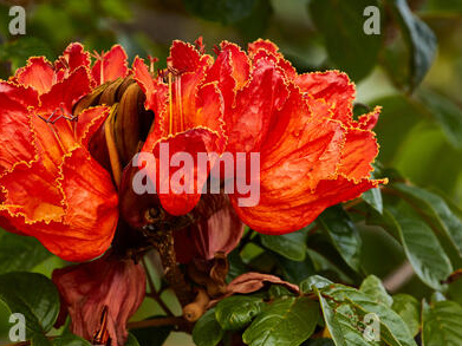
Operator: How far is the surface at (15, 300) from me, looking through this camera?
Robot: 22 inches
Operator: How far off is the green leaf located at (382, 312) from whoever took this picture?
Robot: 20 inches
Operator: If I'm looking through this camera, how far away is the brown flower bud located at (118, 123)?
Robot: 20 inches
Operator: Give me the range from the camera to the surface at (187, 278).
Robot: 22 inches
